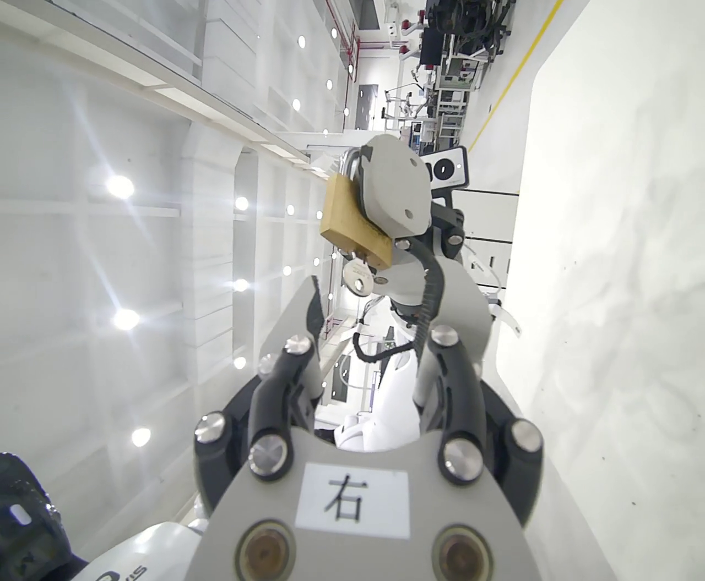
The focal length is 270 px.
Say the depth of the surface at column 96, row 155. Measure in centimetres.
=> 241.1 cm
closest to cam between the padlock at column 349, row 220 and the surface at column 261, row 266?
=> The padlock at column 349, row 220
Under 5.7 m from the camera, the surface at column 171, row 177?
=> Yes
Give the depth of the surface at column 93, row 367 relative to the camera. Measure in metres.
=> 2.646 m
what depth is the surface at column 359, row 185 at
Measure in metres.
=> 0.155 m
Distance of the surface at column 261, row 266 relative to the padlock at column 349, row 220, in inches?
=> 216.5 in
